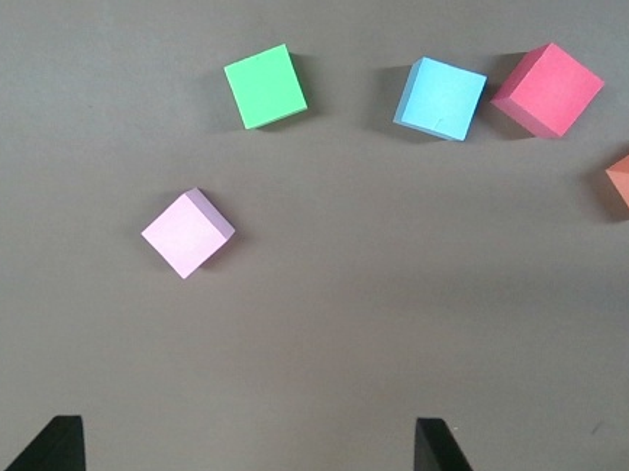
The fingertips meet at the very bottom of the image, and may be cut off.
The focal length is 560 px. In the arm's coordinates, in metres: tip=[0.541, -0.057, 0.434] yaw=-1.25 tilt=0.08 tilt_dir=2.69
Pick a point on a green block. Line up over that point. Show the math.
Green block: pixel (265, 83)
Where the gripper would land: (297, 236)
Offset right in the image ≈ -0.024 m
Offset up in the image ≈ 0.152 m
Image right, in the arm's axes = (cos(yaw), sin(yaw)) = (cos(-1.25), sin(-1.25)) = (0.315, -0.949)
Image up, in the arm's axes = (-sin(yaw), cos(yaw)) = (0.949, 0.315)
Move = offset right × image right + offset up × image up = -0.024 × (0.315, -0.949) + 0.152 × (0.949, 0.315) = (0.137, 0.071) m
Goal = tip + move = (0.541, -0.057) + (0.137, 0.071) = (0.678, 0.014) m
Distance to move = √(0.137² + 0.071²) = 0.154 m
Lined up to begin with (within 0.02 m)? 0.154 ≥ 0.02, so no
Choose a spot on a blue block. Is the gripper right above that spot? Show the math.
Blue block: pixel (442, 93)
Where the gripper would land: (297, 236)
Offset right in the image ≈ 0.136 m
Offset up in the image ≈ 0.139 m
Image right, in the arm's axes = (cos(yaw), sin(yaw)) = (cos(-1.25), sin(-1.25)) = (0.315, -0.949)
Image up, in the arm's axes = (-sin(yaw), cos(yaw)) = (0.949, 0.315)
Move = offset right × image right + offset up × image up = 0.136 × (0.315, -0.949) + 0.139 × (0.949, 0.315) = (0.175, -0.085) m
Goal = tip + move = (0.541, -0.057) + (0.175, -0.085) = (0.716, -0.142) m
Distance to move = √(0.175² + (-0.085)²) = 0.195 m
Lined up (within 0.02 m)? 0.195 ≥ 0.02, so no
